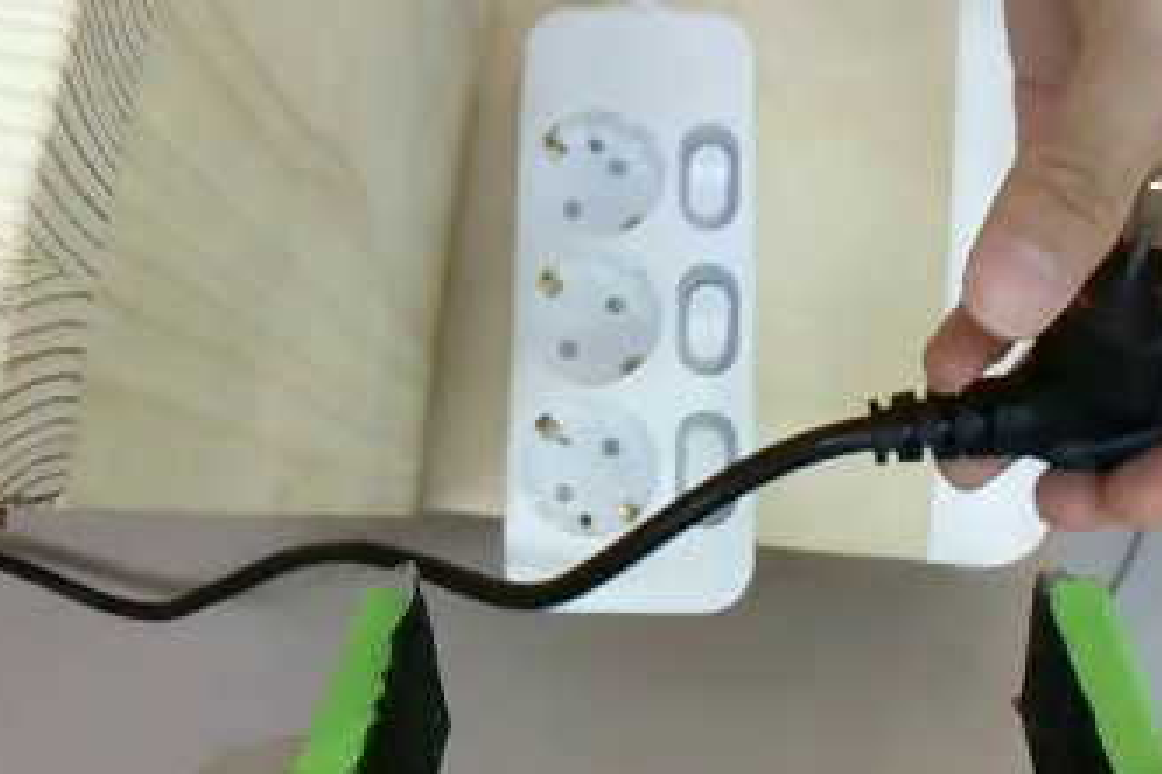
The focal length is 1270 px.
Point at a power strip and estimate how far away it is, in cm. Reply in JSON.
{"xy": [638, 127], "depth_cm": 36.6}
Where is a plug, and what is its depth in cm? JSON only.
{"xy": [1135, 358], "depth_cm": 21.5}
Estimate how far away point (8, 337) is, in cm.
9.6
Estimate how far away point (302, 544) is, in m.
0.42
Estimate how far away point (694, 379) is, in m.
0.35
